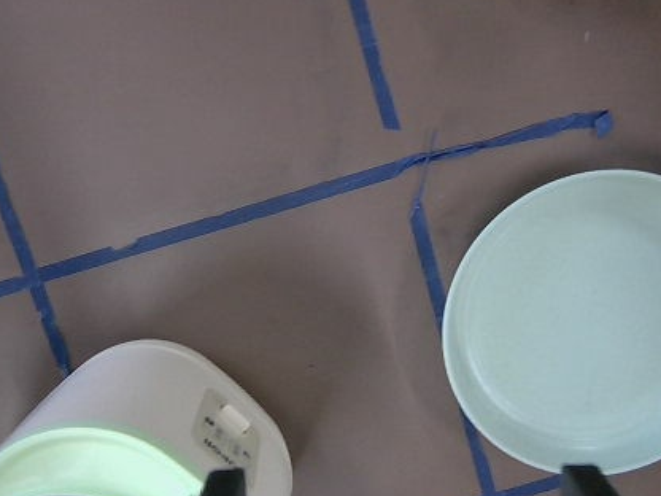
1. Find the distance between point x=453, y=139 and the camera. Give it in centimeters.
Its depth is about 45.3cm.
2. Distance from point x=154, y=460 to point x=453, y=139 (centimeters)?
Around 25.5cm.
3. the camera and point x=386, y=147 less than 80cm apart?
Yes.
